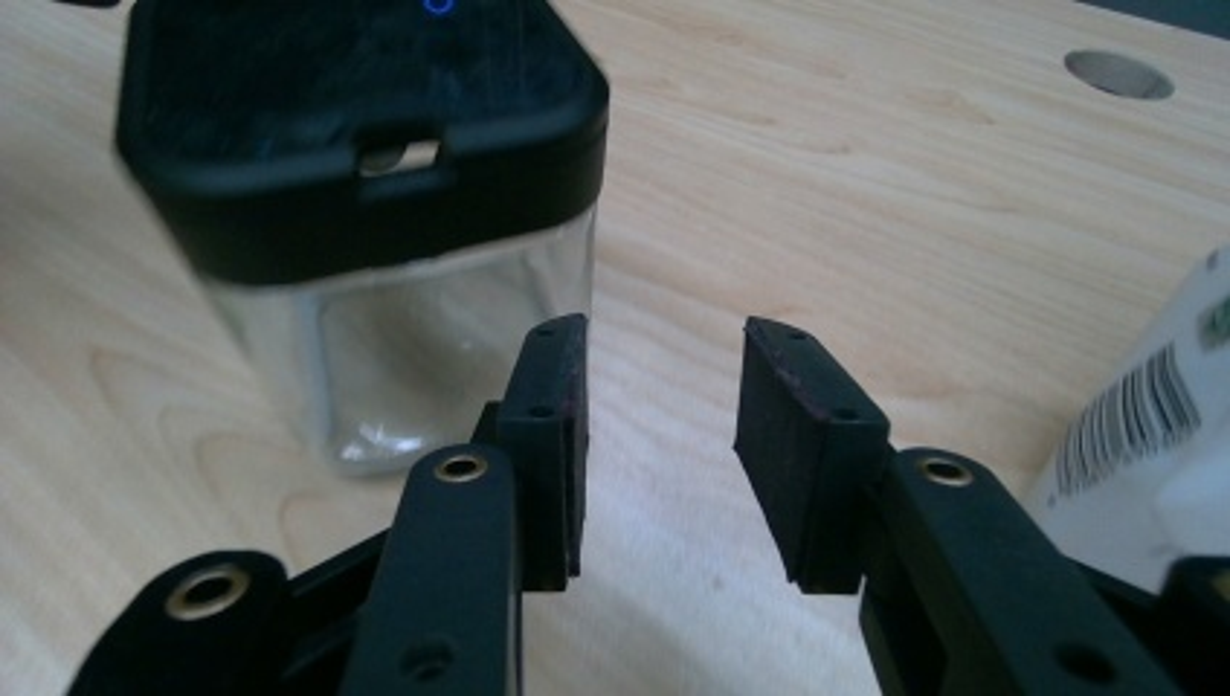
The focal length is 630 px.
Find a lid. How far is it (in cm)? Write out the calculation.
Pixel: (282, 94)
Opposite edges: (117, 142), (601, 142)
Span in the image = 601 − 117 = 484 px
True span ≈ 6.8 cm
Depth = focal length × true span / span in the image = 630 × 6.8 / 484 = 8.9 cm
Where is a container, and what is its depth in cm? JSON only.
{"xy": [361, 137], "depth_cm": 8.9}
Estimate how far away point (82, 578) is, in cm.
13.2
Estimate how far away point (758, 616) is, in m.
0.135
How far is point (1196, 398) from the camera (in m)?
0.118
